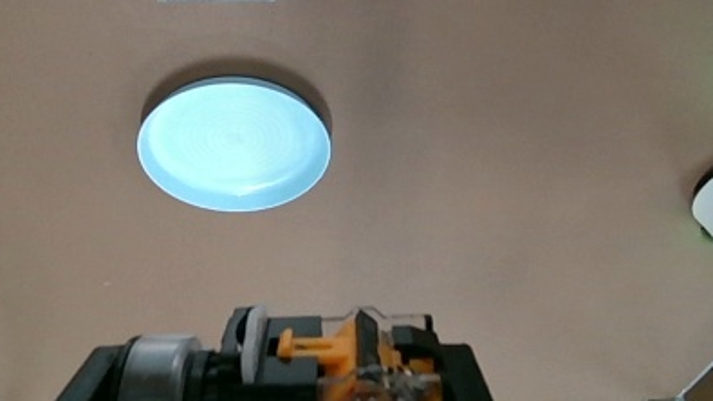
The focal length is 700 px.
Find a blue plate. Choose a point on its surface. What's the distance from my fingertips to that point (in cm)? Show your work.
Where the fingertips would meet: at (281, 371), depth ≈ 16.4 cm
Blue plate: at (237, 145), depth ≈ 69.3 cm
Ahead = object depth - fingertip depth = 69.3 - 16.4 = 52.9 cm
Right of the fingertips ≈ -7.8 cm
Down from the fingertips ≈ -3.1 cm
Distance = √(ahead² + right² + down²) = √(52.9² + (-7.8)² + (-3.1)²) = 53.6 cm
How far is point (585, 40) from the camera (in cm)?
63.8
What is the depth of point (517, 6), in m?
0.60
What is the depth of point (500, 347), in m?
1.07
